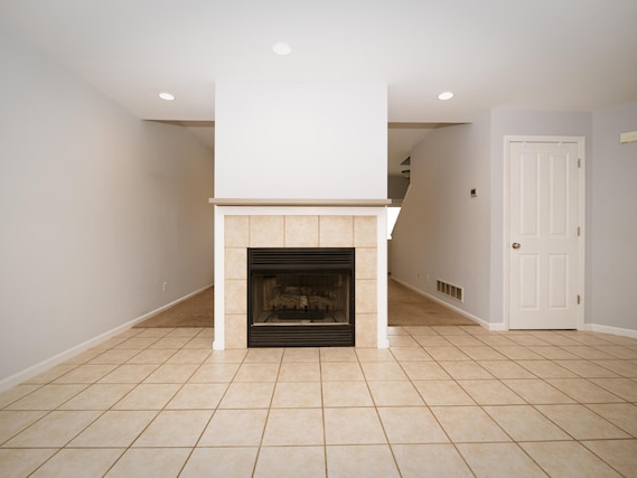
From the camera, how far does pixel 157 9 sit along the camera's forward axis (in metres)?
1.93

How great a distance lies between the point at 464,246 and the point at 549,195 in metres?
1.11

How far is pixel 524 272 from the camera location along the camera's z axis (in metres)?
3.46

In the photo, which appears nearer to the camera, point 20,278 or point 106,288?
point 20,278

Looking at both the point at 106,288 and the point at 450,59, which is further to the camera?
the point at 106,288

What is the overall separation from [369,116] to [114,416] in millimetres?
3034

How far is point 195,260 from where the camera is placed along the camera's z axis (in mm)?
5421

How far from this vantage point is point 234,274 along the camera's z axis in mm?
2845

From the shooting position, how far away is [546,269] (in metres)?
3.48

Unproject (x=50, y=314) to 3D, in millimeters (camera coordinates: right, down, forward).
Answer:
(-2215, 621, 2446)

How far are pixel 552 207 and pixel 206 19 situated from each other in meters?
3.98

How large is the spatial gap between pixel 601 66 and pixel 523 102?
2.41ft

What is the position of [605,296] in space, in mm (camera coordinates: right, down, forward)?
(3309, 660, 3408)

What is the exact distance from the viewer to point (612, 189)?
3353 mm

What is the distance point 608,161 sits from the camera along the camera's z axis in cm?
338

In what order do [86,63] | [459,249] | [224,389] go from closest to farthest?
[224,389], [86,63], [459,249]

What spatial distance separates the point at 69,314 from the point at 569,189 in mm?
5369

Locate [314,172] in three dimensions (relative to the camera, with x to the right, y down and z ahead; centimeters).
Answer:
(-5, -64, 286)

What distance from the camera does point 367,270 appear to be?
9.50ft

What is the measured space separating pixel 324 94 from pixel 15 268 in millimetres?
2863

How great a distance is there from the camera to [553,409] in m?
1.85

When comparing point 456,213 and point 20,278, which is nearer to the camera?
point 20,278

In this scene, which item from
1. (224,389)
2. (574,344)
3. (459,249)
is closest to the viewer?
(224,389)
